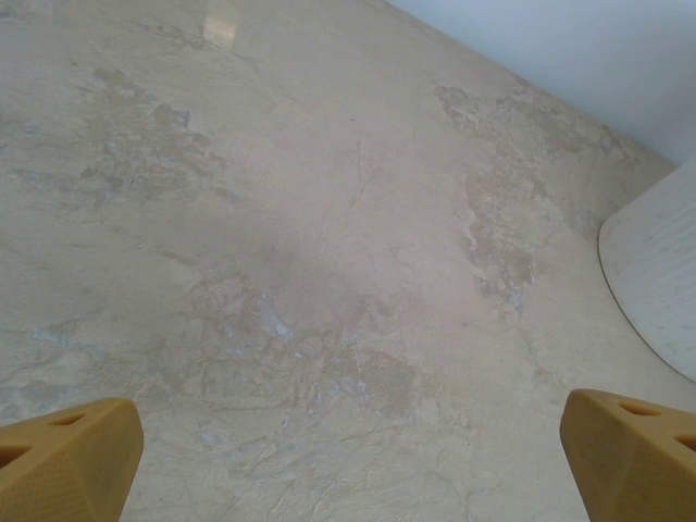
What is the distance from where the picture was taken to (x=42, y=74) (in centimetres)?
29.1

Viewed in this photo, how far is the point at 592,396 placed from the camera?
0.083 m

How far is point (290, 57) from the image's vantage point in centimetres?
41.5

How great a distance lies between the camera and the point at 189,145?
314 millimetres

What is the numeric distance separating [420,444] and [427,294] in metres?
0.115

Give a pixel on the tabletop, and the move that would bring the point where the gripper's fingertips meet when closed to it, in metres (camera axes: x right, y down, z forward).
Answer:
(326, 239), offset (-0.014, -0.048, 0.231)

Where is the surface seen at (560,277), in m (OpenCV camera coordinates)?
(0.219, 0.020, 0.425)

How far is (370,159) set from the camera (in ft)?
1.281

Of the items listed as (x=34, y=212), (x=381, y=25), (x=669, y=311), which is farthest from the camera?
(x=381, y=25)

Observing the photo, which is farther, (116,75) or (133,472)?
(116,75)

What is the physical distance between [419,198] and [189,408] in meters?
0.262

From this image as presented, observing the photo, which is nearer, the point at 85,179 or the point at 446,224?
the point at 85,179

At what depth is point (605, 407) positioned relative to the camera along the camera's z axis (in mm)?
78

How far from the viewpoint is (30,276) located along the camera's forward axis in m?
0.229

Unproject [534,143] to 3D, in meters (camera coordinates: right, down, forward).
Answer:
(0.244, -0.147, 0.539)

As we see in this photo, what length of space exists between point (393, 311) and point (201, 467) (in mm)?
164

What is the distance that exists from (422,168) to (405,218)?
73 mm

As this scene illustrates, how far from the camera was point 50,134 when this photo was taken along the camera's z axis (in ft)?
0.894
